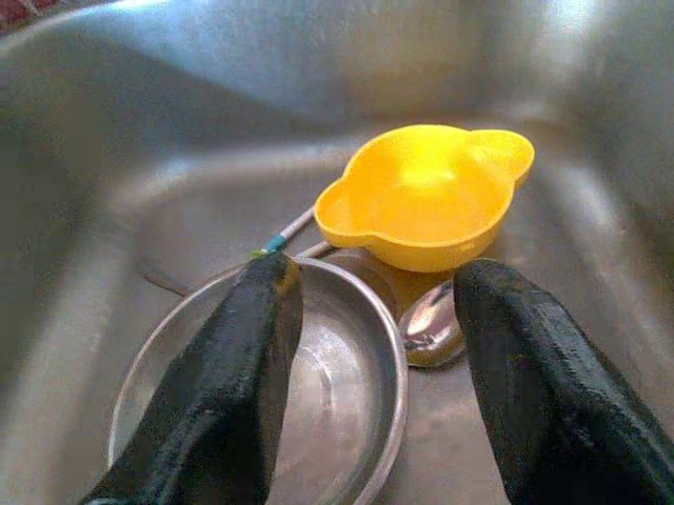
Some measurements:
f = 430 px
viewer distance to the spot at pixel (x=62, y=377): 26.7cm
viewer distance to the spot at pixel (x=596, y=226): 27.2cm
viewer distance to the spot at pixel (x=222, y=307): 7.3cm
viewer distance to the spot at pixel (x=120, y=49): 27.4cm
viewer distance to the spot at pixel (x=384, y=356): 21.5cm
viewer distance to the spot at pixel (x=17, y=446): 24.4cm
